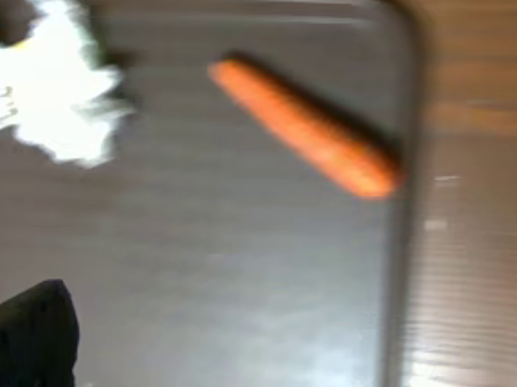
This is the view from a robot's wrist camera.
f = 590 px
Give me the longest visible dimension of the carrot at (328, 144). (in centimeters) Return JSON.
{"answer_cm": 14.0}
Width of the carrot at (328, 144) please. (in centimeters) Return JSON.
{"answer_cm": 2.8}
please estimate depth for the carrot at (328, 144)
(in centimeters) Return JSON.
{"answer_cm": 35.7}
